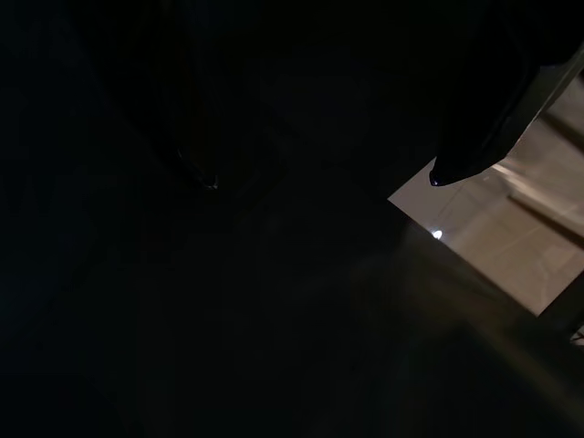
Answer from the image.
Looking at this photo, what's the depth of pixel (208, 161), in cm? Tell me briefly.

Pixel (208, 161) is at a depth of 10.2 centimeters.

